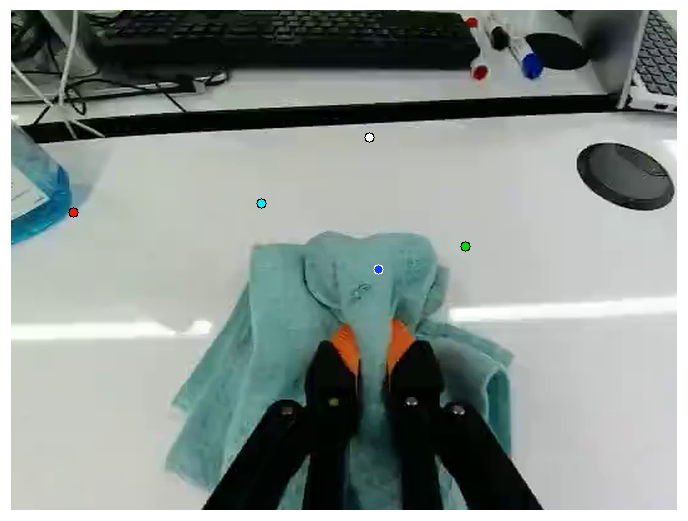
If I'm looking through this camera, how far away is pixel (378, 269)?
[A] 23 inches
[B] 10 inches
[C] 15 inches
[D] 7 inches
D
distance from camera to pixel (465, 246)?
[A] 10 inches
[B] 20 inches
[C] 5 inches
A
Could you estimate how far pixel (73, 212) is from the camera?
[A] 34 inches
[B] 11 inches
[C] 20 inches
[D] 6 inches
B
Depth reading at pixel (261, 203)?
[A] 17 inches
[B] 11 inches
B
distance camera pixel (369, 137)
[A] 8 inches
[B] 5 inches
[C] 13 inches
C
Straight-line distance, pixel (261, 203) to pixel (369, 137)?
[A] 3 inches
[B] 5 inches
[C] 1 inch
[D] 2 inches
B
